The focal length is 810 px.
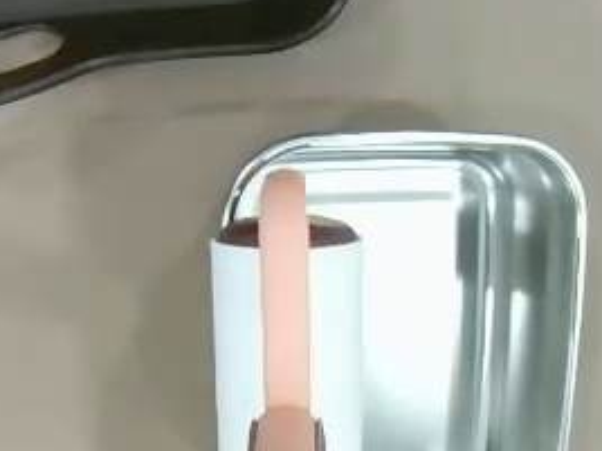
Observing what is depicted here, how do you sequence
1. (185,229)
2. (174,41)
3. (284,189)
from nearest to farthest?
(284,189), (174,41), (185,229)

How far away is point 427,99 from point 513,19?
2.01 inches

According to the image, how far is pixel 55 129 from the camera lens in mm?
292

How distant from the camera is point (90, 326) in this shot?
0.304 m

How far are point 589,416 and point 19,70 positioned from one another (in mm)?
283

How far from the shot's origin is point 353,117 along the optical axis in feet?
1.030

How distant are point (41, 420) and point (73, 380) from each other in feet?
0.070

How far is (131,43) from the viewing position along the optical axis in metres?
0.270

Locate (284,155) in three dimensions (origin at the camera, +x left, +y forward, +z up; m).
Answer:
(0.005, 0.260, 0.022)

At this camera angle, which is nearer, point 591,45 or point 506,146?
point 506,146

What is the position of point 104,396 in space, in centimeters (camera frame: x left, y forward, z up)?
(7.7, 30.8, -6.6)

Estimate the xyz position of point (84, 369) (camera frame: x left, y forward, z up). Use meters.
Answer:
(0.084, 0.306, -0.055)

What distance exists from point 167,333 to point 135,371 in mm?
20

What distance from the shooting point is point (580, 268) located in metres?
0.277

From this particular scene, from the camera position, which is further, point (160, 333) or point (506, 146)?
point (160, 333)

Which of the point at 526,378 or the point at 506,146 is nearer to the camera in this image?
the point at 506,146

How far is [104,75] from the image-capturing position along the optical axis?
0.962 feet

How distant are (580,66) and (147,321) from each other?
20.7cm

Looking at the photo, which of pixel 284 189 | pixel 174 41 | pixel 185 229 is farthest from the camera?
pixel 185 229

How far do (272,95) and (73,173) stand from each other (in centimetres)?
8.0

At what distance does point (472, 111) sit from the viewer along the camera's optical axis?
32.3 cm

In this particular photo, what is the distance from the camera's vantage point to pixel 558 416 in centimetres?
29.0

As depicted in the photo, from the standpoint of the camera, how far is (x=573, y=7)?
1.069 feet
